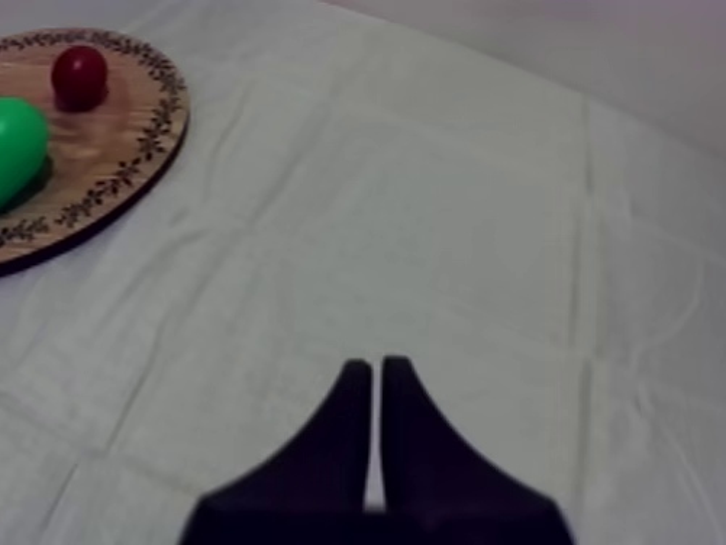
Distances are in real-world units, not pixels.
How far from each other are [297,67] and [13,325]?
33.9cm

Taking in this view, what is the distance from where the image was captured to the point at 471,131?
0.479 meters

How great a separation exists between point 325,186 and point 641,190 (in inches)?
11.75

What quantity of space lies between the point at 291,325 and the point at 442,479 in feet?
0.834

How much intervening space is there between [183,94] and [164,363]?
24.1 cm

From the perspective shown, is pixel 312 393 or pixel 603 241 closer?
pixel 312 393

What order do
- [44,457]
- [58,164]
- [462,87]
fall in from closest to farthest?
1. [44,457]
2. [58,164]
3. [462,87]

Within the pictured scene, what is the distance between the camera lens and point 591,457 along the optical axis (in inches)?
11.49

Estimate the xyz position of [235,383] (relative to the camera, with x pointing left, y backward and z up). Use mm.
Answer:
(67, -288, -58)

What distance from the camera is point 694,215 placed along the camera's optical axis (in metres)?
0.477

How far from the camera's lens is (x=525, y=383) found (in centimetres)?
31.9

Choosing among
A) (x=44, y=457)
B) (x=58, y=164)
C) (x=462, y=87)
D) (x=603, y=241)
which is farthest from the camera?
(x=462, y=87)

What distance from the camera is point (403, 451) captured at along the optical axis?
0.261 feet

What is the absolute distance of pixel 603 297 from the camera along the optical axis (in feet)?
1.239

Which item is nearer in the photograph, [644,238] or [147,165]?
[147,165]

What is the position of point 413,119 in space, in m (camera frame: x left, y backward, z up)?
(-0.043, -0.474, 0.132)

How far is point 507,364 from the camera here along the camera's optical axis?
1.071 feet

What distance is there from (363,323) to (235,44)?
333 millimetres

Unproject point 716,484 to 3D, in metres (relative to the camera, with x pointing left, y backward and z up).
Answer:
(-0.224, -0.290, -0.137)

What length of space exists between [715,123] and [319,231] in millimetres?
498

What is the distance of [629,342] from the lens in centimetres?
35.5

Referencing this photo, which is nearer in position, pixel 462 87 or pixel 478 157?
pixel 478 157

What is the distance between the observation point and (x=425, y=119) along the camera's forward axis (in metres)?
0.477
